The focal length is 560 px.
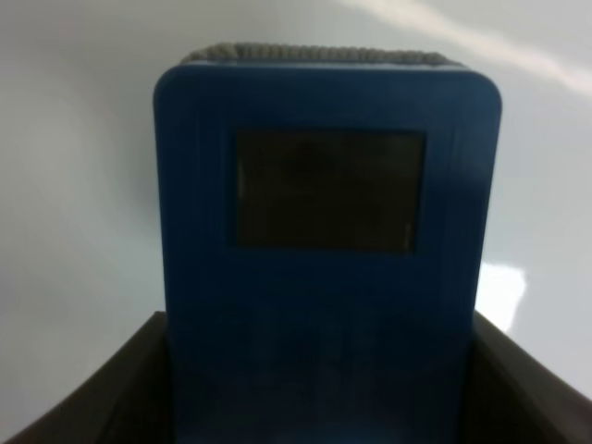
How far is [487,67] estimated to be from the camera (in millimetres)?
190

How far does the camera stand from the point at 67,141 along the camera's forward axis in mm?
189

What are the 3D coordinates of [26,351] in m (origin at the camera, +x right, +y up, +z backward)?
(-0.099, -0.047, -0.207)

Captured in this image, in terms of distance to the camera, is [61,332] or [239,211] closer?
[239,211]

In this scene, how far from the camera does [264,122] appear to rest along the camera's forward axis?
8.6 centimetres

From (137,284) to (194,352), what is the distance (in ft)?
0.370

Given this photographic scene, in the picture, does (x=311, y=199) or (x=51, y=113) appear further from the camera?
(x=51, y=113)

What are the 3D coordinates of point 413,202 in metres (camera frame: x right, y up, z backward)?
(0.018, 0.003, -0.089)

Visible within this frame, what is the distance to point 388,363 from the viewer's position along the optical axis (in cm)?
9.8

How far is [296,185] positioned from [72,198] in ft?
0.429

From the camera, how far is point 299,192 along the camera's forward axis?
0.089 metres

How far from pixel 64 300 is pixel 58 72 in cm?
7.9

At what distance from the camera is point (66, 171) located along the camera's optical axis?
0.192 m

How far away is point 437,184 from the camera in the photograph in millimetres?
89

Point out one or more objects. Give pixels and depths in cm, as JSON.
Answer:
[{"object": "eraser", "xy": [328, 260], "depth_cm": 9.2}]

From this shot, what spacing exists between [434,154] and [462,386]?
42 mm

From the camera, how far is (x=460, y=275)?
0.093m

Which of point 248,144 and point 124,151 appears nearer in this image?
point 248,144
